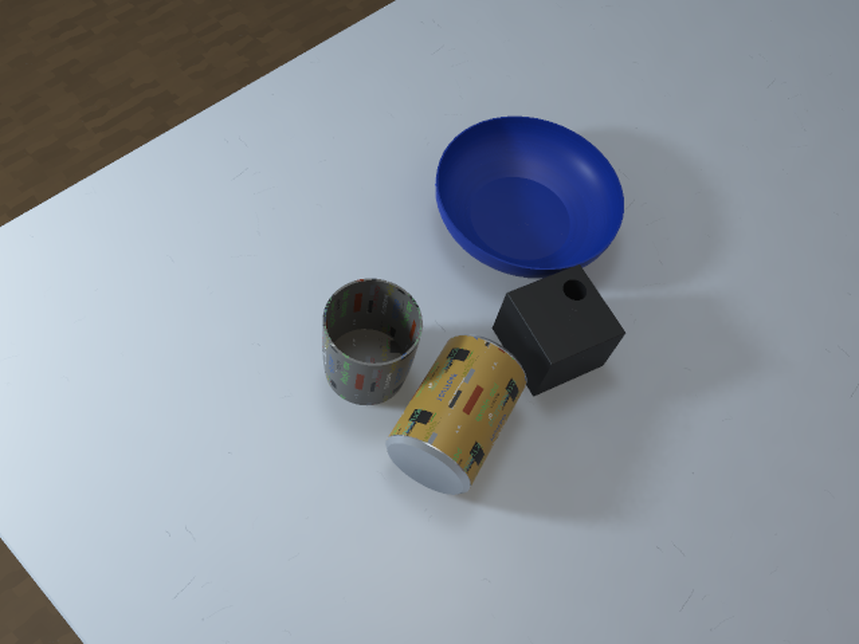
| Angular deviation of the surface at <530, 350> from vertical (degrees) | 0° |
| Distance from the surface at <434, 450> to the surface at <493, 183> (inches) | 12.7 inches |
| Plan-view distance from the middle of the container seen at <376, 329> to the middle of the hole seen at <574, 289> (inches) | 7.1 inches |
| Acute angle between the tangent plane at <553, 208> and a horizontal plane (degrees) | 0° |
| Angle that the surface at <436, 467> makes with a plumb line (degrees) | 1° |
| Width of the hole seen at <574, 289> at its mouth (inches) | 0.8 inches |
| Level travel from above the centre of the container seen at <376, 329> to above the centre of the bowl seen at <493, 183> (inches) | 8.7 inches |
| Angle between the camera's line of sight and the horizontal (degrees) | 60° |
